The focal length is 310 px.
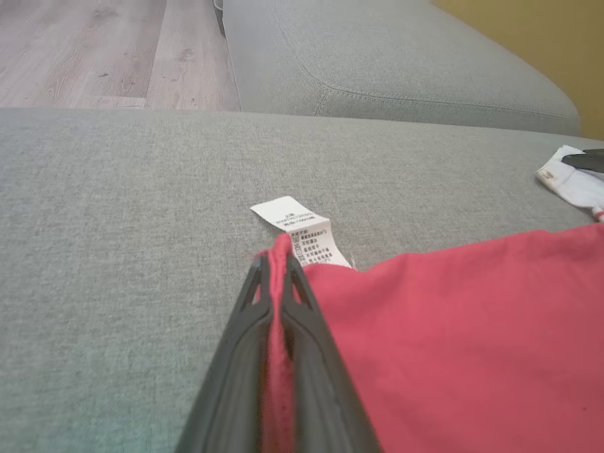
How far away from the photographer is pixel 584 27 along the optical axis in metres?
0.623

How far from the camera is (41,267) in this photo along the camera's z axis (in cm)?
11.4

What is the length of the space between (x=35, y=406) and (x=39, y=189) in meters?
0.108

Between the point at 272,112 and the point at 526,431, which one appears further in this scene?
the point at 272,112

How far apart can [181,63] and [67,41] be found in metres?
0.444

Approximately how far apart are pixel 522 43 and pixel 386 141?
2.451 ft

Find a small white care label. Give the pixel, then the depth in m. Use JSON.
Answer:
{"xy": [306, 235], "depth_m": 0.144}

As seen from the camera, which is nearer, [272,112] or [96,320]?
[96,320]

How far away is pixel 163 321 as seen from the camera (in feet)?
0.358

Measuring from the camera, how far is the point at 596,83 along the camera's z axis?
60.7 cm

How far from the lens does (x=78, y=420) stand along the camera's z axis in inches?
3.28

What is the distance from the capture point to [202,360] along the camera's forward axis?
0.337ft

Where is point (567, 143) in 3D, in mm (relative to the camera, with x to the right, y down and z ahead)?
(278, -87, 341)

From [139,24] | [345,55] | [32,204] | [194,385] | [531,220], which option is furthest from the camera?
[139,24]

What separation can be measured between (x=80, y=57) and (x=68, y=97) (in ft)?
0.965

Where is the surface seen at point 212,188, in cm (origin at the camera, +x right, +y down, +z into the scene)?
(-4.9, -2.1, 16.6)

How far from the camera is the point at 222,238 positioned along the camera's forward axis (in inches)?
5.58

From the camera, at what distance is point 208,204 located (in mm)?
156
